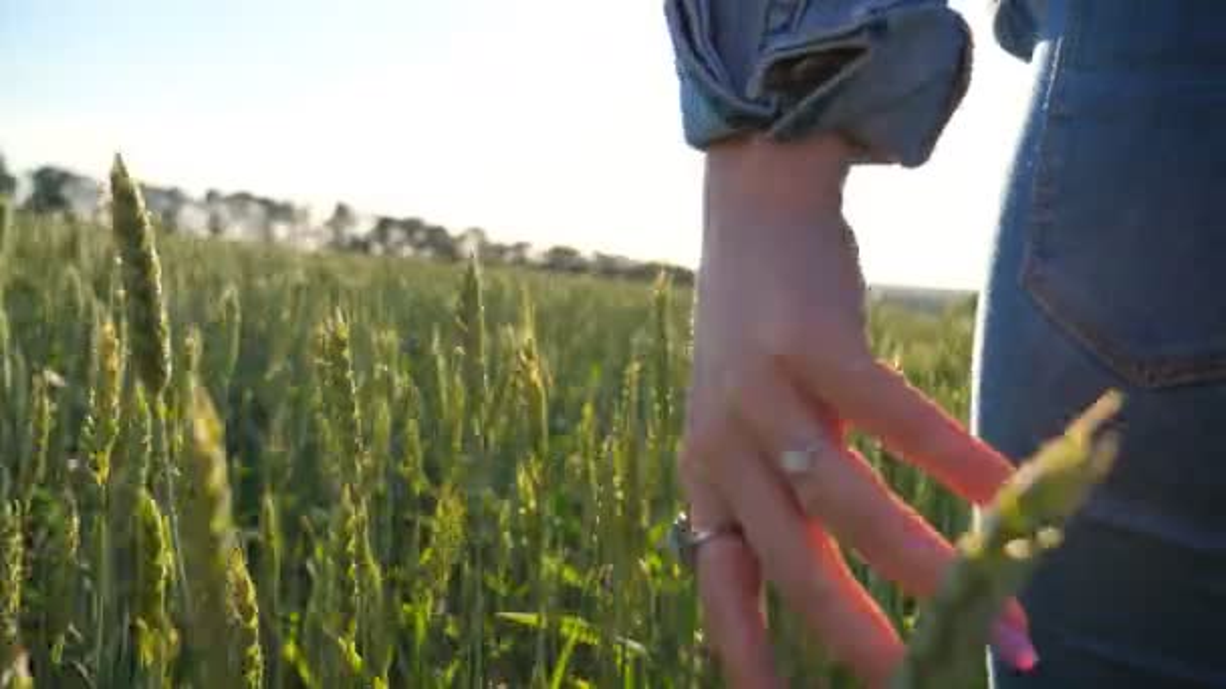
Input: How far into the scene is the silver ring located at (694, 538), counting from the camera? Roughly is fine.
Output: 599 mm
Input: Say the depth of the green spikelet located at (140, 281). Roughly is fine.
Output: 611 mm
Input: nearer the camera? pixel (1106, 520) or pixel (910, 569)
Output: Pixel (910, 569)
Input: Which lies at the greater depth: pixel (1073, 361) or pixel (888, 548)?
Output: Pixel (1073, 361)
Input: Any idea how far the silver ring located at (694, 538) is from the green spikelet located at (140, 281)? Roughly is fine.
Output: 186 mm
